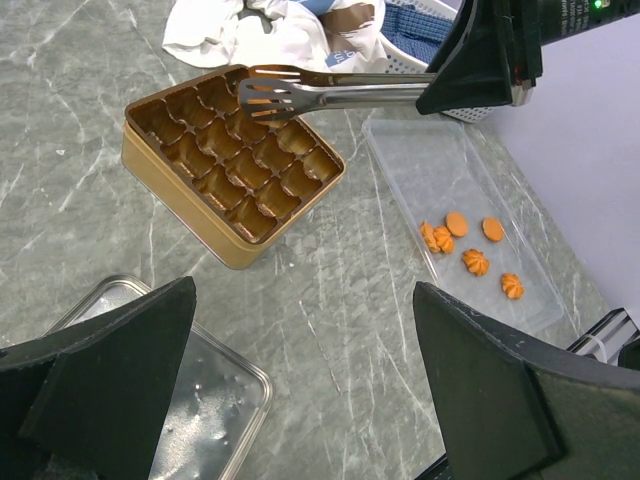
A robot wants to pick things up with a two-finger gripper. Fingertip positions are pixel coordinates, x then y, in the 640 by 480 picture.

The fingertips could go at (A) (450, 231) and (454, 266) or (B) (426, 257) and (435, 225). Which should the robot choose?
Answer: B

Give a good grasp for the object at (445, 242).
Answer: [[435, 267], [437, 222]]

